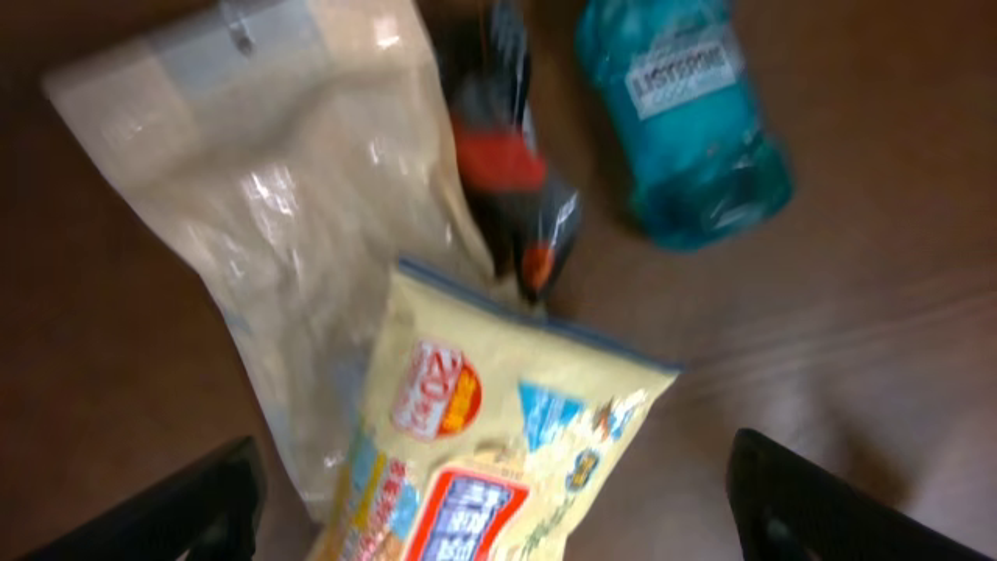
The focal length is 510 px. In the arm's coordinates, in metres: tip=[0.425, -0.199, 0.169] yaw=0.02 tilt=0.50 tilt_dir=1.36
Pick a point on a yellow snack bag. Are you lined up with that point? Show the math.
Yellow snack bag: pixel (507, 398)
Going straight down, the gripper lands at: (462, 372)
Error right in the image ≈ 0.018 m
Error up in the image ≈ -0.010 m
Image right, in the arm's axes = (cos(yaw), sin(yaw)) = (cos(0.02), sin(0.02)) = (1.000, 0.020)
Image up, in the arm's axes = (-sin(yaw), cos(yaw)) = (-0.020, 1.000)
Move = error right * image right + error up * image up = 0.018 * (1.000, 0.020) + (-0.010) * (-0.020, 1.000) = (0.018, -0.010) m
Target = tip + move = (0.425, -0.199) + (0.018, -0.010) = (0.443, -0.209) m
Distance to move = sqrt(0.018^2 + (-0.010)^2) = 0.021 m
Lined up (within 0.02 m)? 0.021 >= 0.02, so no
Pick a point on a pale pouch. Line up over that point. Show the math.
Pale pouch: pixel (257, 122)
Going straight down, the gripper lands at: (462, 372)
Error right in the image ≈ -0.088 m
Error up in the image ≈ 0.105 m
Image right, in the arm's axes = (cos(yaw), sin(yaw)) = (cos(0.02), sin(0.02)) = (1.000, 0.020)
Image up, in the arm's axes = (-sin(yaw), cos(yaw)) = (-0.020, 1.000)
Move = error right * image right + error up * image up = -0.088 * (1.000, 0.020) + 0.105 * (-0.020, 1.000) = (-0.090, 0.103) m
Target = tip + move = (0.425, -0.199) + (-0.090, 0.103) = (0.335, -0.096) m
Distance to move = sqrt((-0.090)^2 + 0.103^2) = 0.137 m
Already lined up (within 0.02 m)? 0.137 >= 0.02, so no
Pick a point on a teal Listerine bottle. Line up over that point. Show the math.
Teal Listerine bottle: pixel (659, 53)
Going straight down, the gripper lands at: (462, 372)
Error right in the image ≈ 0.090 m
Error up in the image ≈ 0.144 m
Image right, in the arm's axes = (cos(yaw), sin(yaw)) = (cos(0.02), sin(0.02)) = (1.000, 0.020)
Image up, in the arm's axes = (-sin(yaw), cos(yaw)) = (-0.020, 1.000)
Move = error right * image right + error up * image up = 0.090 * (1.000, 0.020) + 0.144 * (-0.020, 1.000) = (0.087, 0.146) m
Target = tip + move = (0.425, -0.199) + (0.087, 0.146) = (0.512, -0.053) m
Distance to move = sqrt(0.087^2 + 0.146^2) = 0.170 m
Already lined up (within 0.02 m)? 0.170 >= 0.02, so no
